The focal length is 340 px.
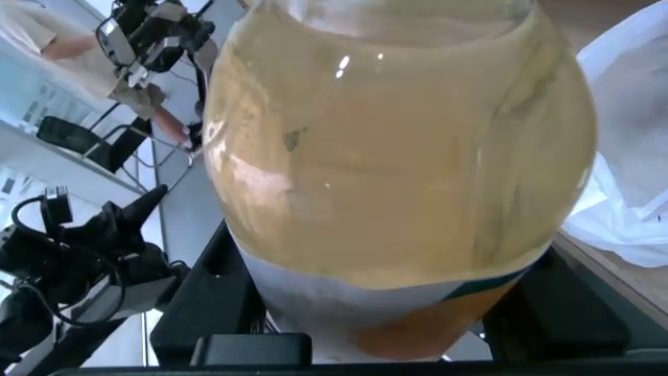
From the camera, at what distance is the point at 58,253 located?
0.378 meters

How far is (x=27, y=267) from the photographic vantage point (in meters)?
0.359

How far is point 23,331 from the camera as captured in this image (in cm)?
37.1

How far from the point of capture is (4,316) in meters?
0.360

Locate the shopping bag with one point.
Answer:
(631, 157)

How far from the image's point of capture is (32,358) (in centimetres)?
38.7

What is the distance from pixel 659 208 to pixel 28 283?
25.53 inches

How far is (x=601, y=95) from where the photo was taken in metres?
0.360

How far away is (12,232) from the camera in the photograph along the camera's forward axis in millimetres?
347

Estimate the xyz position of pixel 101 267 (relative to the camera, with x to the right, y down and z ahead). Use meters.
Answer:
(-0.286, 0.101, 0.412)

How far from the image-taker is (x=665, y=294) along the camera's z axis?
1.095 ft

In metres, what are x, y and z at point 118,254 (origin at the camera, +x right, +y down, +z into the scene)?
(-0.275, 0.087, 0.428)
